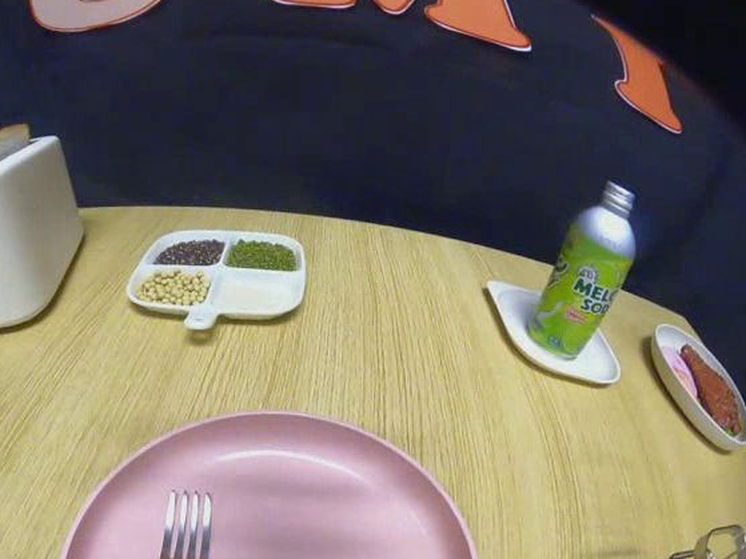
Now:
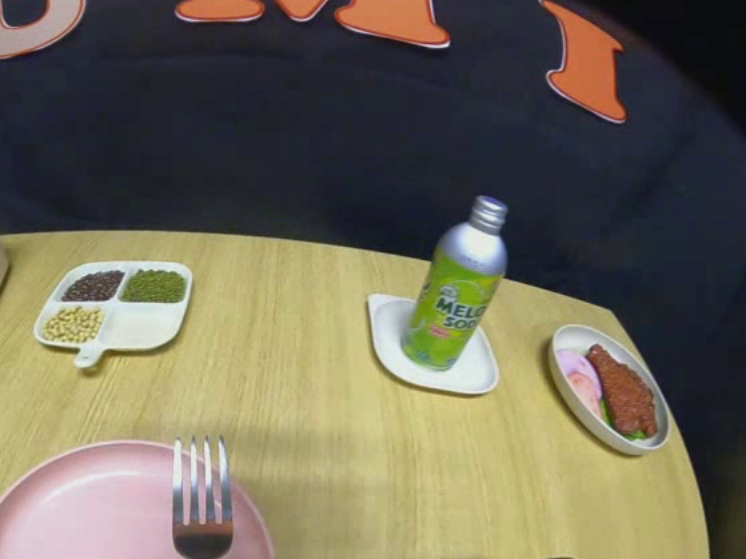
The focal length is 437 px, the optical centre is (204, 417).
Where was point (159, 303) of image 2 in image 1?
[272, 271]
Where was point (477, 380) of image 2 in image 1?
[601, 371]
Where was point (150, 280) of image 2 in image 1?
[255, 250]
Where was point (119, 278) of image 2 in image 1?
[219, 246]
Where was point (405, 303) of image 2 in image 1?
[522, 292]
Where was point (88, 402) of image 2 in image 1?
[201, 372]
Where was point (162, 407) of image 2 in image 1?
[294, 380]
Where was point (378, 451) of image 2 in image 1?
[531, 438]
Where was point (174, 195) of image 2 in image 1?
[262, 176]
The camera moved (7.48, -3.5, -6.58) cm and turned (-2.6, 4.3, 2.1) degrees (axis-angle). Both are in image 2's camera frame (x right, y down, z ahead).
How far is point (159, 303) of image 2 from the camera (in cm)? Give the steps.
In image 1: (272, 271)
Lens distortion: too large to triangulate
Depth by eye: about 42.7 cm
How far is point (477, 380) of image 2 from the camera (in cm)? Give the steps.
In image 1: (601, 371)
Lens distortion: too large to triangulate
Depth by eye: about 36.4 cm
